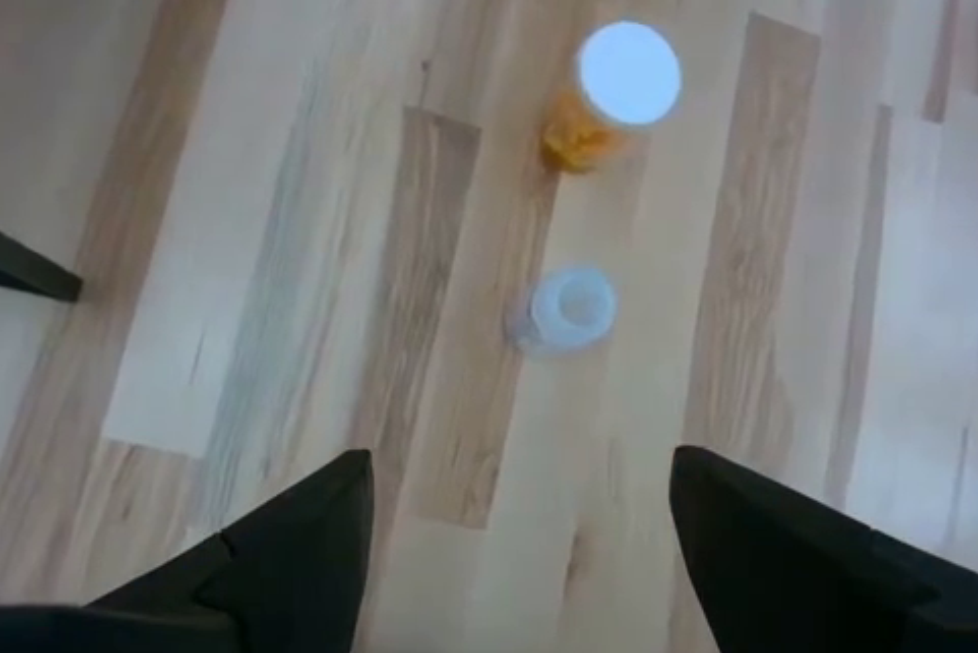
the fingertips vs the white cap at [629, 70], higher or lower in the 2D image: lower
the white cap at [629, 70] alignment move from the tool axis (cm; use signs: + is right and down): (5.9, -7.8)
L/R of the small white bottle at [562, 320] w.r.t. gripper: right
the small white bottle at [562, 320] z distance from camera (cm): 26.4
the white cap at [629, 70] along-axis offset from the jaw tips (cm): 20.2
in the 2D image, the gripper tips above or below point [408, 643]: above
